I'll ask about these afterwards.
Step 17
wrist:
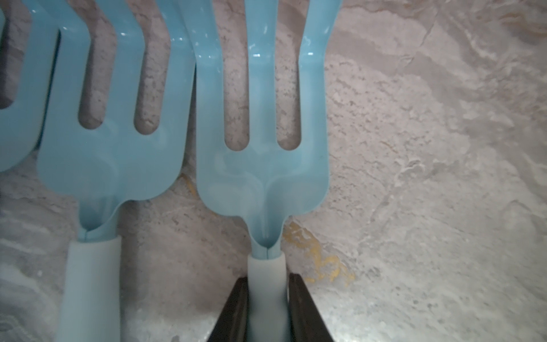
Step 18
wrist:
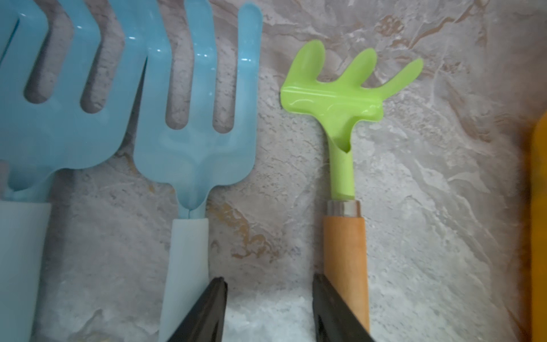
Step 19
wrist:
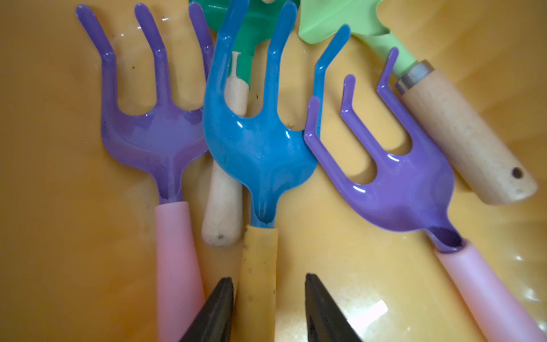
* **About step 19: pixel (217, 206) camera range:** 10.0 cm
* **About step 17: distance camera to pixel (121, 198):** 8.8 cm
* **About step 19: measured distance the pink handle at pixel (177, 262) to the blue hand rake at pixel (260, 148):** 6.9 cm
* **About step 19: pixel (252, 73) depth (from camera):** 12.7 cm
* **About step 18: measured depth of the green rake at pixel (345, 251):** 10.1 cm
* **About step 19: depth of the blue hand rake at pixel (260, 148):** 10.7 cm
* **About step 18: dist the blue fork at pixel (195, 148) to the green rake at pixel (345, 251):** 9.6 cm
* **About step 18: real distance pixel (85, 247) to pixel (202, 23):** 12.7 cm
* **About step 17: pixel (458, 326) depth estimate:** 10.5 cm
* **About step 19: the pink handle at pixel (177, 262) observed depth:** 9.6 cm
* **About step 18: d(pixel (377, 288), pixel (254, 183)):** 10.1 cm
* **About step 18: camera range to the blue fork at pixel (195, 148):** 10.6 cm
